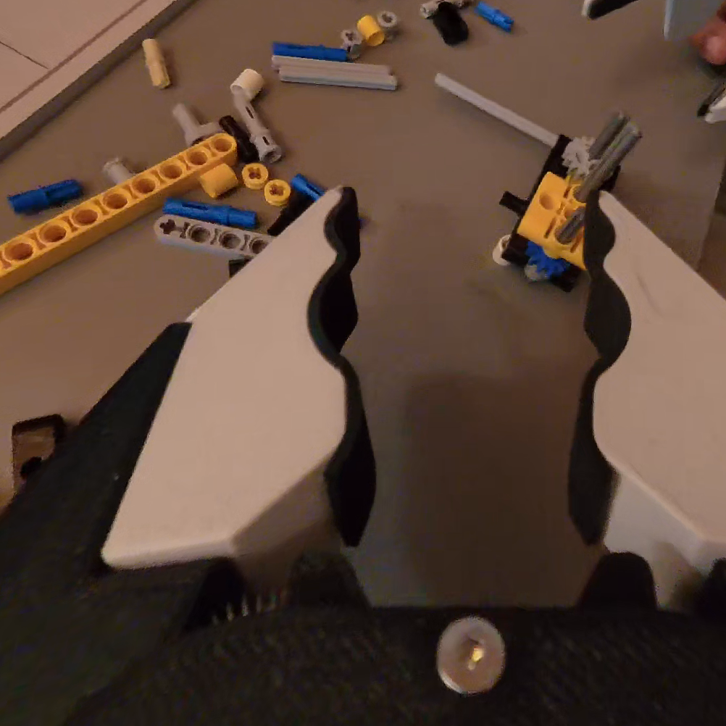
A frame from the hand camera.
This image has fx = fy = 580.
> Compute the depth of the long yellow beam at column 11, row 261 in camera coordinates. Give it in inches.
Its depth is about 6.3in.
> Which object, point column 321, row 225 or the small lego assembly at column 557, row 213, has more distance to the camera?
The small lego assembly at column 557, row 213, I'd say.
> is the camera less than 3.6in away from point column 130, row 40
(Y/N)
N
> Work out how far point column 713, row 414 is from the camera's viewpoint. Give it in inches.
Estimated at 2.8in.
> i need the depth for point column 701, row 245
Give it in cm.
About 19.4cm from the camera.
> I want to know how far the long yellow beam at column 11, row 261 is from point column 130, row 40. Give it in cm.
Best guess: 8.0cm.
